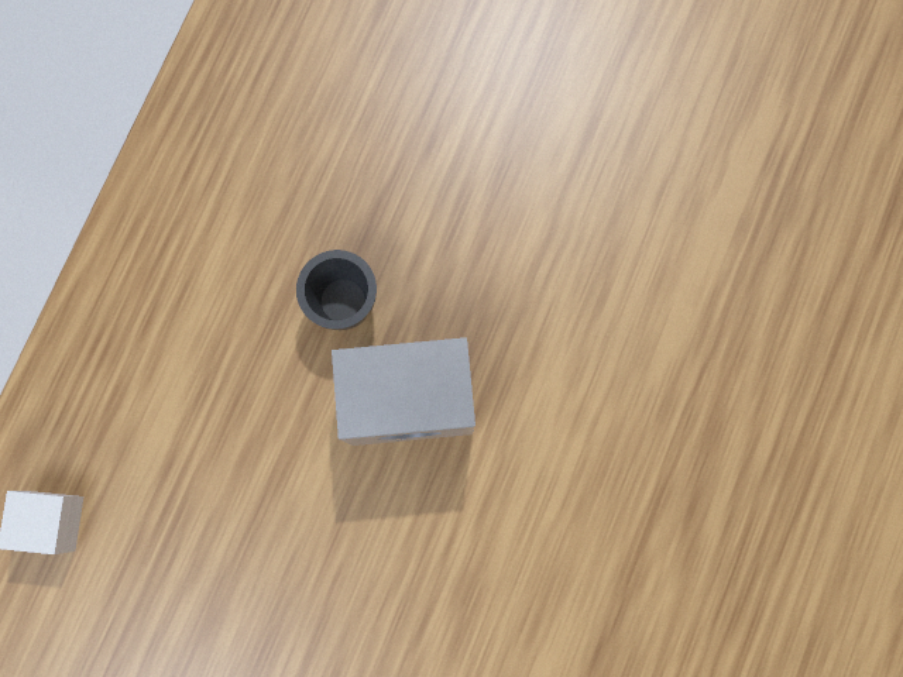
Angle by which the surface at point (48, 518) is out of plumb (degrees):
90 deg
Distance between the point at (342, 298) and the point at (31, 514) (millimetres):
210 mm
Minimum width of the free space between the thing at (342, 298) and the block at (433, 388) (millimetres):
16 mm
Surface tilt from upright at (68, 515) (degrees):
0 deg
